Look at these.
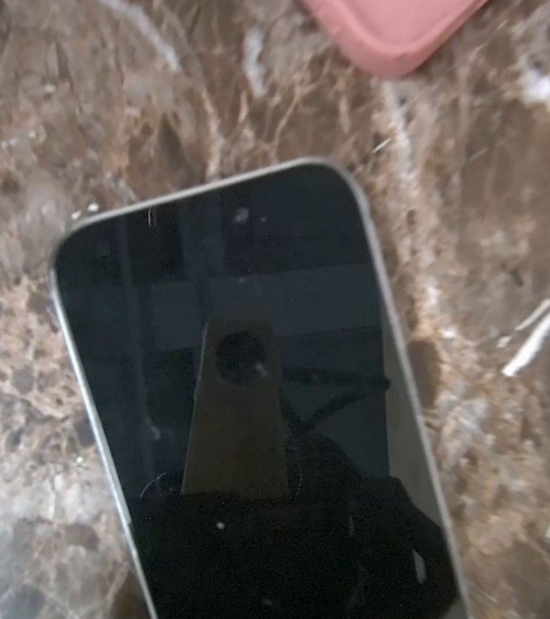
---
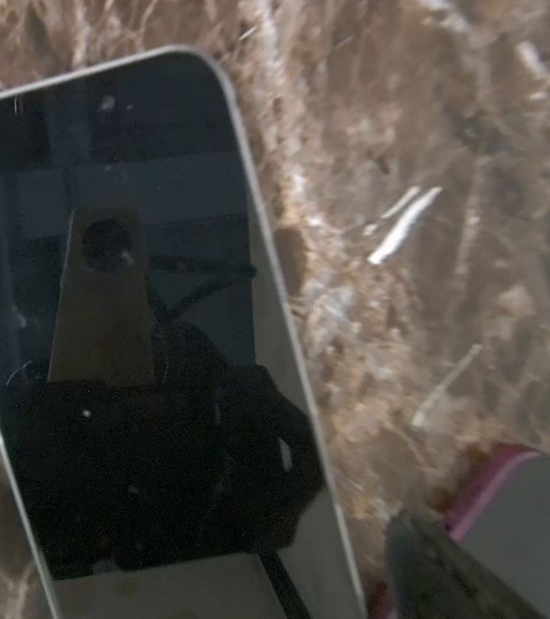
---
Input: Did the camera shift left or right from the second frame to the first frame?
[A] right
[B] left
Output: B
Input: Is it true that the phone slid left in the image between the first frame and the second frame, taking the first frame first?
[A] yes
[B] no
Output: A
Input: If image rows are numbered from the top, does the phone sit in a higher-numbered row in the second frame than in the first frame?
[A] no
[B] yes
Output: A
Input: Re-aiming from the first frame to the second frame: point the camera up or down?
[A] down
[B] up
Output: A
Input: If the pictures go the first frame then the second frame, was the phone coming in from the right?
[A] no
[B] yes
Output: B
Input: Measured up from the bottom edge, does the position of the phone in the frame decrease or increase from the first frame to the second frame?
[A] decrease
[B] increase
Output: B
